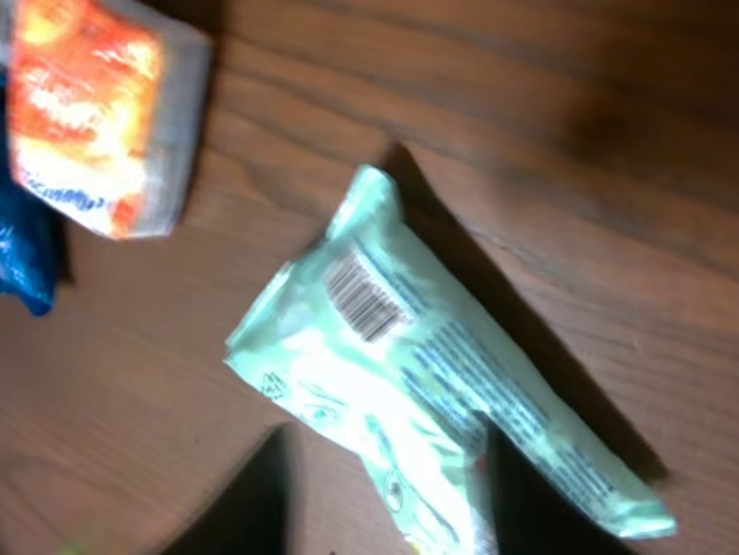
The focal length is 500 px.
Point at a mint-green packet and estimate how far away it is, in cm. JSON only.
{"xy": [368, 346], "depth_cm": 13.8}
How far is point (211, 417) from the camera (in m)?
0.22
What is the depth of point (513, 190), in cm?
13.7
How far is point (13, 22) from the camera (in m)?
0.15
